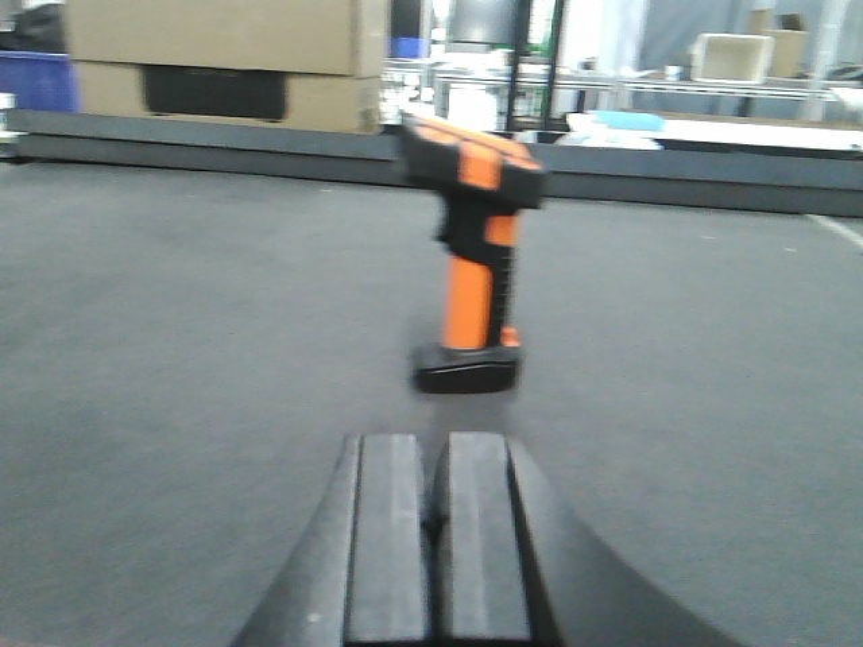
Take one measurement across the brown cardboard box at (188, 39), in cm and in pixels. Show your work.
Actual size ≈ 52.6 cm
Opposite edges: (69, 39), (387, 39)
Size in the image = 387 - 69 = 318 px
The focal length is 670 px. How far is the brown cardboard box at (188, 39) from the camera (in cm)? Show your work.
Depth = focal length × actual size / size in the image = 670 × 52.6 / 318 = 110.8 cm
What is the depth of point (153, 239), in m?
0.774
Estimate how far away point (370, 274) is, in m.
0.699
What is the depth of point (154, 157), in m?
1.130
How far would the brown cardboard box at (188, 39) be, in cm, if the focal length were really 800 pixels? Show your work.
Depth = focal length × actual size / size in the image = 800 × 52.6 / 318 = 132.3 cm
